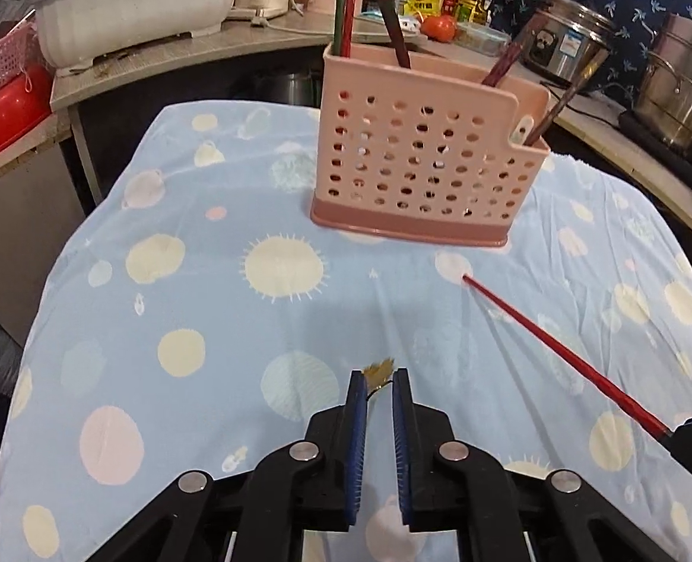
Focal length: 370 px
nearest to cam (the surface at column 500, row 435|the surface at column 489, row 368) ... surface at column 500, row 435
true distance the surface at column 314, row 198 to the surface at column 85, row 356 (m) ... 0.225
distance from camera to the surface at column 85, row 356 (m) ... 0.203
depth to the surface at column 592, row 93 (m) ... 0.862
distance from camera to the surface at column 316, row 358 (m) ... 0.232
